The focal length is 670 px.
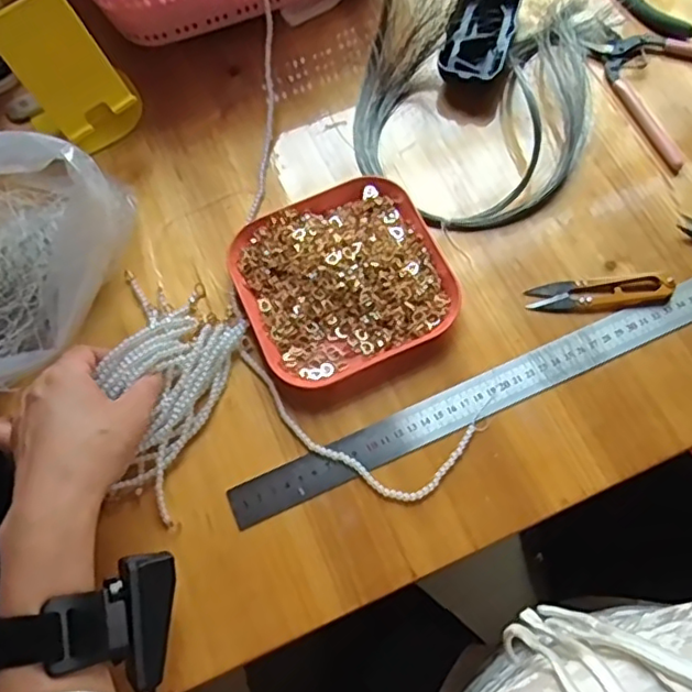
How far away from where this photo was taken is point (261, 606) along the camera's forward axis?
0.416m

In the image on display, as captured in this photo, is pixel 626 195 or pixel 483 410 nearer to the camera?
pixel 483 410

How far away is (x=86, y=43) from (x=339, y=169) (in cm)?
20.0

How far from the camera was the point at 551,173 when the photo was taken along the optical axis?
50.5 cm

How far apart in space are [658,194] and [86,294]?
41.5 centimetres

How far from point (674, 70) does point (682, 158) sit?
0.090 m

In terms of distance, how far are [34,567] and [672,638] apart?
29.3cm

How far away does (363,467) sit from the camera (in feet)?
1.447

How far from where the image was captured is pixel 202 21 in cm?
58.3

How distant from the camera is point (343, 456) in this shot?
44.5 centimetres

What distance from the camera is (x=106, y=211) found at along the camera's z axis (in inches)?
17.63

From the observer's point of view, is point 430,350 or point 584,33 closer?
point 430,350

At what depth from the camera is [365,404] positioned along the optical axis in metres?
0.462

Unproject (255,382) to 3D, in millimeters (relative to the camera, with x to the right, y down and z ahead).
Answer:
(-63, 26, 475)

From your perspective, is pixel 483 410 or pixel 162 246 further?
pixel 162 246

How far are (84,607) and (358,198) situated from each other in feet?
1.079

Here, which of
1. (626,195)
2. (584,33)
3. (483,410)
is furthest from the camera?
(584,33)

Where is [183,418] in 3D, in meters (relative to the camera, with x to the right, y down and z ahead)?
(-0.110, 0.050, 0.461)

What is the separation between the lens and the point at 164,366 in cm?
47.1

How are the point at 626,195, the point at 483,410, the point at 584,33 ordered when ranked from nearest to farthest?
the point at 483,410
the point at 626,195
the point at 584,33

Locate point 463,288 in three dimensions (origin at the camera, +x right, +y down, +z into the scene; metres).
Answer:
(0.086, -0.041, 0.484)

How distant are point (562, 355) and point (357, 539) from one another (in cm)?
18.8

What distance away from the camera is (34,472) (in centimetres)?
36.4
